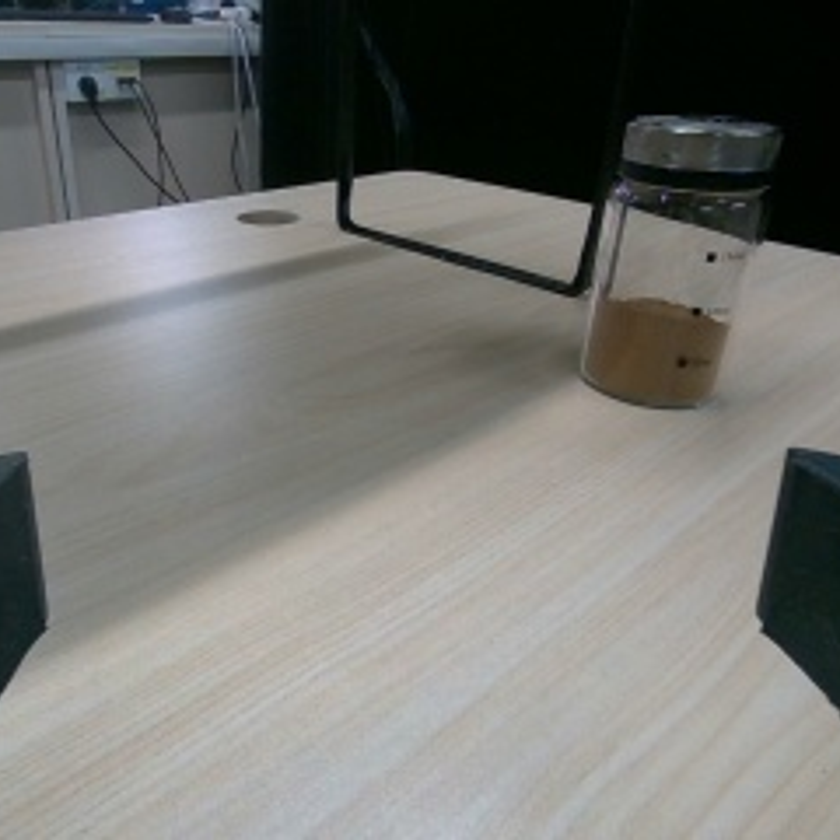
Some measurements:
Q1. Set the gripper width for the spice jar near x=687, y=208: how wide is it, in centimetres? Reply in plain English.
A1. The spice jar near x=687, y=208 is roughly 5 centimetres across.

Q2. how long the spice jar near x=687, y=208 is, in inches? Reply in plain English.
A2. A ruler laid along the spice jar near x=687, y=208 would read about 4 inches.

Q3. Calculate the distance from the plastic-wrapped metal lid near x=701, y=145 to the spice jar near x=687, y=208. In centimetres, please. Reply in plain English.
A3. The direct distance between the plastic-wrapped metal lid near x=701, y=145 and the spice jar near x=687, y=208 works out to 2 centimetres.

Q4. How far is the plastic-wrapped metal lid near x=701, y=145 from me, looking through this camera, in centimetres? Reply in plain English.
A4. The distance between the lens and the plastic-wrapped metal lid near x=701, y=145 is 27 centimetres.

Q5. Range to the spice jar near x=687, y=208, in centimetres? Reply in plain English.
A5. From the viewpoint of this photo, the spice jar near x=687, y=208 is 28 centimetres away.

